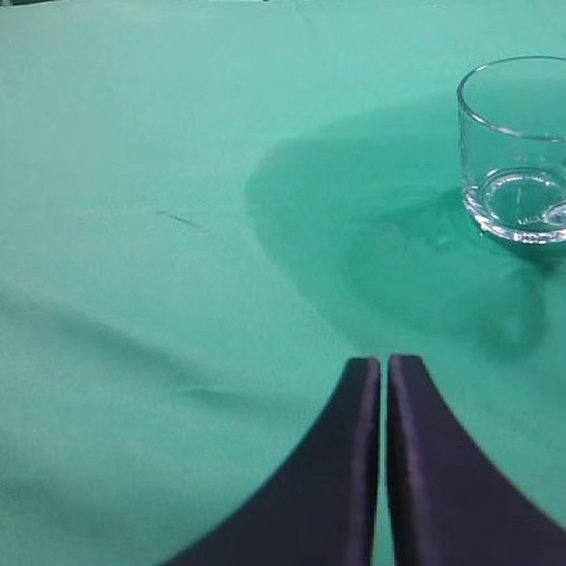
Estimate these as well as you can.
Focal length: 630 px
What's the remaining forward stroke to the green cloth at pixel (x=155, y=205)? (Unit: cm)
Approx. 26.3 centimetres.
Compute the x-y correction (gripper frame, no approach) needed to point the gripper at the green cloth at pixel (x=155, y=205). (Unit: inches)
You'd move 5.3 inches to the left and 1.7 inches down.
